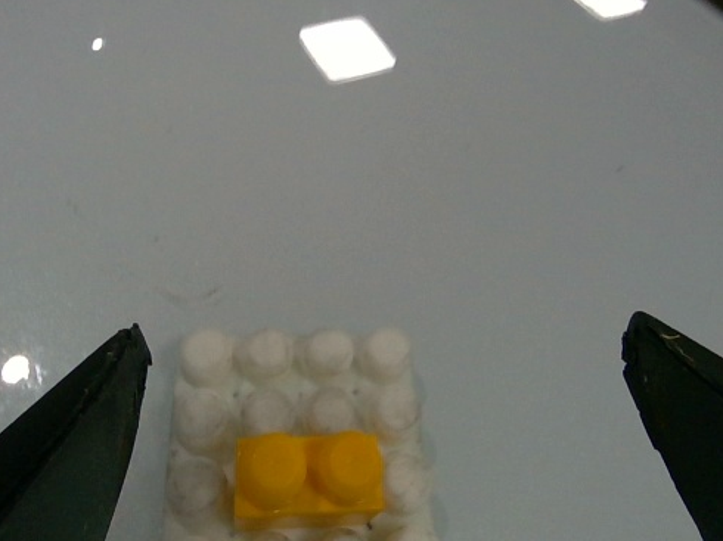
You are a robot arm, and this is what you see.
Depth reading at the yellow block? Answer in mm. About 231 mm from the camera.
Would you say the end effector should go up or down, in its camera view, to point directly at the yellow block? It has to go down to point at the yellow block.
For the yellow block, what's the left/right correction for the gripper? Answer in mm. About 8 mm left, I think.
